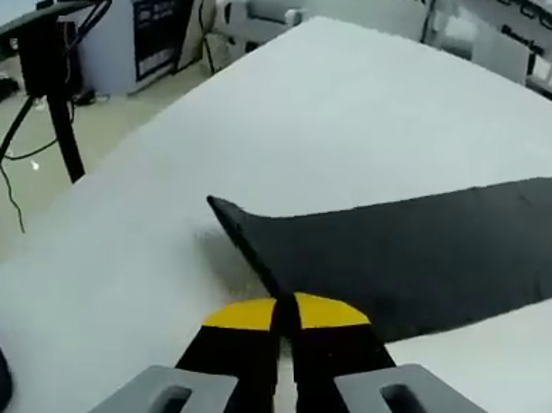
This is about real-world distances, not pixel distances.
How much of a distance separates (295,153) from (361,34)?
2.176ft

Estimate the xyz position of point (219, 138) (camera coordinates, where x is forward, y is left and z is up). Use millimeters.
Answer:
(261, 51, 60)

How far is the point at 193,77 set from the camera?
80.36 inches

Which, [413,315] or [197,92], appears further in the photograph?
[197,92]

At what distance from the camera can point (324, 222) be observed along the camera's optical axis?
205 mm

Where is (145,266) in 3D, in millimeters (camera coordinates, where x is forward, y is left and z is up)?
(162, 76, -37)

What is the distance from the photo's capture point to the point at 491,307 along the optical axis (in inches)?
6.27

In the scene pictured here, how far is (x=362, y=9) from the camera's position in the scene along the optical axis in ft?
6.584

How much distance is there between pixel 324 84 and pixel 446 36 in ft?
5.654

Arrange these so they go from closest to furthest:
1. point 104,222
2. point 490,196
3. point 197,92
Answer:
point 104,222
point 490,196
point 197,92

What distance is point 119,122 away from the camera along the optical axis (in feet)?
4.966

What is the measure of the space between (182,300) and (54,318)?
78 millimetres

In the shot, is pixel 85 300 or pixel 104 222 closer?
pixel 85 300

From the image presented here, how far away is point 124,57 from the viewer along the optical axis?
151.0 cm

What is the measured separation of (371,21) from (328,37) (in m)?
1.949

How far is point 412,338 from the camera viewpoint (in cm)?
14.6

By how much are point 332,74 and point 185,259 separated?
0.365 m

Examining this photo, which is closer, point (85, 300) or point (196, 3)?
point (85, 300)

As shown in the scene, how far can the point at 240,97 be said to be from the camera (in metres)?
0.324

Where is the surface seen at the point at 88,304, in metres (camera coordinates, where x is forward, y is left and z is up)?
(0.137, 0.103, -0.058)

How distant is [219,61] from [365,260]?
230.1 centimetres

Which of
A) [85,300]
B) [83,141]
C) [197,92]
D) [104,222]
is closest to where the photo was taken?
[85,300]

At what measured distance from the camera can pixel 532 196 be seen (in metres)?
0.253
